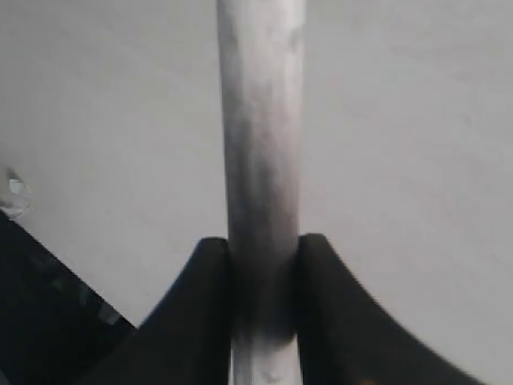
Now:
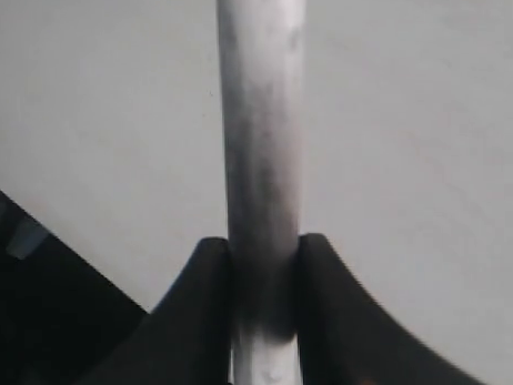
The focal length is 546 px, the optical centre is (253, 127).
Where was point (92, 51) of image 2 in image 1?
[130, 135]
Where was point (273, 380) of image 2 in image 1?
moved
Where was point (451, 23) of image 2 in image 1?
[467, 75]
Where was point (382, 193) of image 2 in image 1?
[420, 265]
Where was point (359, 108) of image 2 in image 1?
[382, 173]
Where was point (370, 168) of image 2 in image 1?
[403, 237]
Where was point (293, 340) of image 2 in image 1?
moved
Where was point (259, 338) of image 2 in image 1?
moved
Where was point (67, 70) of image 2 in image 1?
[111, 154]
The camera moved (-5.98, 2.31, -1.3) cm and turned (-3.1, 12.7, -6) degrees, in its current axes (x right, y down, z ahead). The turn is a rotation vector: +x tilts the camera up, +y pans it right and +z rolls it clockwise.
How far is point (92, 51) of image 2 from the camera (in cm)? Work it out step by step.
Same point in image 1: (130, 135)
Lens distortion: small
With the camera's turn undone = (130, 135) rotated by (3.1, -12.7, 6) degrees = (-5, 84)
Disparity in x = -5 − 92 = -97 px
Pixels from centre = -5 − 253 = -258 px
Depth = (focal length × move right − pixels from centre × move ahead) / disparity = (546 × (-5.98) − (-258) × (-1.3)) / (-97) = (-3265.08 − 335.4) / (-97) = -3600.48 / (-97) = 37.1 cm
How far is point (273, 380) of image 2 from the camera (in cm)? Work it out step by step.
Same point in image 1: it moved, so can't triangulate
Depth by eye ≈ 11.5 cm
